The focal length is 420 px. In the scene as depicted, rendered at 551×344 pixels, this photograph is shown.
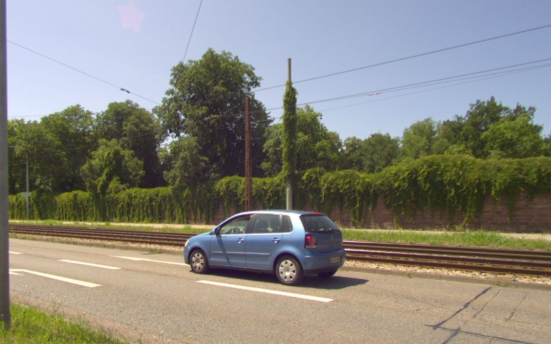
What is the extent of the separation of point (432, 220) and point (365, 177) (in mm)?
4076

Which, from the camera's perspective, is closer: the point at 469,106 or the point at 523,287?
the point at 523,287

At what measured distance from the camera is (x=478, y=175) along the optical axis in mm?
20681

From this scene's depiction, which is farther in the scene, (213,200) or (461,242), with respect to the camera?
(213,200)

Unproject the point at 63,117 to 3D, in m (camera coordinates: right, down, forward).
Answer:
(-27.20, -6.86, 51.61)

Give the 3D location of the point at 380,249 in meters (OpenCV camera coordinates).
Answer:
(1.82, 1.33, 7.54)

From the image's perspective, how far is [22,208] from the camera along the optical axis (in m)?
48.2

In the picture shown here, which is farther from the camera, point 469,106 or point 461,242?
point 469,106

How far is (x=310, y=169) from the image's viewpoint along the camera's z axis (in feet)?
84.4

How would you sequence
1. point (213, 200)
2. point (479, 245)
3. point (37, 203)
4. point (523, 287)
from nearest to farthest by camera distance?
point (523, 287) → point (479, 245) → point (213, 200) → point (37, 203)

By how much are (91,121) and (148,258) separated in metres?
42.7

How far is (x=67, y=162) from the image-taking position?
49.5 m

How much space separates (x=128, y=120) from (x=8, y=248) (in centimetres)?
3500

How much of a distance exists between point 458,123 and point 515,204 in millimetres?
51697

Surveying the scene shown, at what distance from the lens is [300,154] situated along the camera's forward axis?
29788mm

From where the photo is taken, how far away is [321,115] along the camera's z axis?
101 feet

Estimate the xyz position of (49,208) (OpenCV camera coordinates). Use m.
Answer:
(-25.36, 3.95, 44.15)

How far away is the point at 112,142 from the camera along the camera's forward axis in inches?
1728

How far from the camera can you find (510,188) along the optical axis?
65.7ft

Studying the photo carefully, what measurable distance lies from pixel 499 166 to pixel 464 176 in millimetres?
1439

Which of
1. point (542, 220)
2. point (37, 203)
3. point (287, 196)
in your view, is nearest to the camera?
point (542, 220)

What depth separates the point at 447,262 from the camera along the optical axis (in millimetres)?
10532

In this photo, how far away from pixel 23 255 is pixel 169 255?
4939mm
